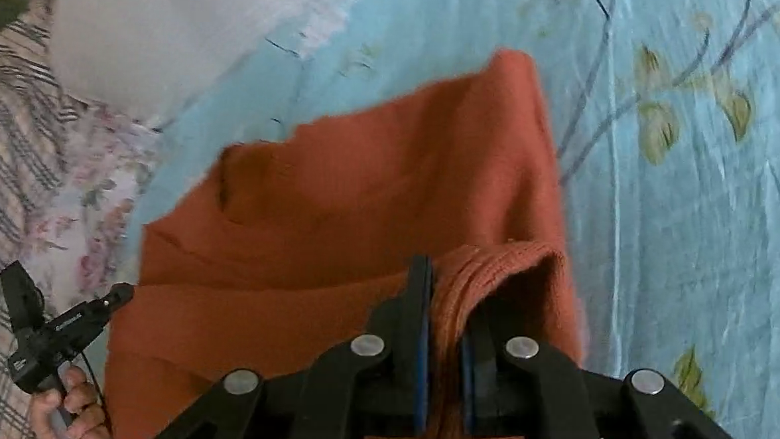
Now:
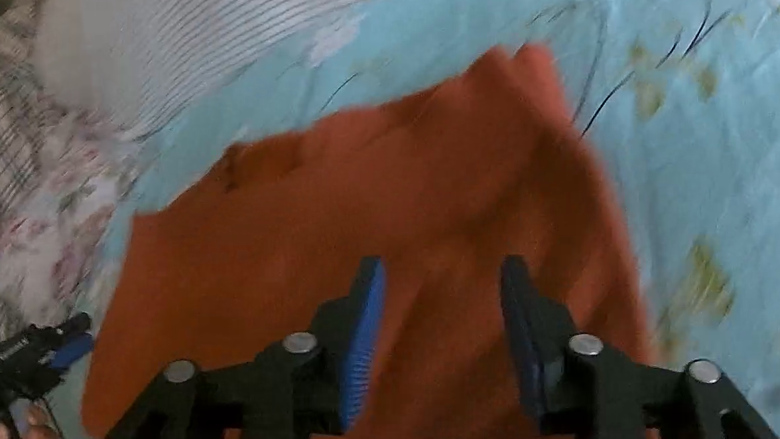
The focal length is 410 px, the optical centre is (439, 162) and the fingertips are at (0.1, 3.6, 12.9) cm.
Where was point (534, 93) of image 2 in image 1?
[510, 116]
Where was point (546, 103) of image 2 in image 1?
[525, 130]
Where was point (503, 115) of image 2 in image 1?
[477, 140]
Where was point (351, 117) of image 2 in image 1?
[327, 124]
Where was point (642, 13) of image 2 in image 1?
[662, 1]
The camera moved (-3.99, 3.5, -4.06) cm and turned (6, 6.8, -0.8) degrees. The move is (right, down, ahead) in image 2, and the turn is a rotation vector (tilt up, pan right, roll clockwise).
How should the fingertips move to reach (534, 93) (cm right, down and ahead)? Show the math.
Same point in image 1: (510, 116)
Lens distortion: small
Without the rotation = (510, 116) rotated by (-6, -6.8, 0.8) degrees = (461, 160)
Parallax in x = 461 - 534 = -73 px
Pixels from centre = 461 - 439 = 22 px
Depth = (focal length * move right - pixels from centre * move ahead) / parallax = (410 * (-3.99) - 22 * (-4.06)) / (-73) = (-1635.9 - (-89.32)) / (-73) = -1546.58 / (-73) = 21.2 cm
Right of the camera = (x - centre x) * depth / focal length = (534 - 439) * 21.2 / 410 = 4.9 cm
Down from the camera = (y - centre y) * depth / focal length = (93 - 162) * 21.2 / 410 = -3.6 cm
From the fingertips = (right, down, depth) - fingertips = (4.9, -3.6, 21.2) - (0.1, 3.6, 12.9) = (4.8, -7.2, 8.3) cm
Between the fingers? no
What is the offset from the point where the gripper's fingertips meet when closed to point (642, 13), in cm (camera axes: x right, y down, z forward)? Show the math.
Same point in image 1: (662, 1)
Lens distortion: large, but it mostly cancels out here
Without the rotation = (662, 1) rotated by (-6, -6.8, 0.8) degrees = (598, 58)
Parallax in y = 58 - 13 = 45 px
Pixels from centre = 58 - 162 = -104 px
Depth = (focal length * move down - pixels from centre * move ahead) / parallax = (410 * 3.5 - (-104) * (-4.06)) / 45 = (1435 - 422.24) / 45 = 1012.76 / 45 = 22.5 cm
Right of the camera: about 12.9 cm
Down from the camera: about -9.4 cm
From the fingertips = (right, down, depth) - fingertips = (12.9, -9.4, 22.5) - (0.1, 3.6, 12.9) = (12.8, -13.0, 9.6) cm
Between the fingers? no
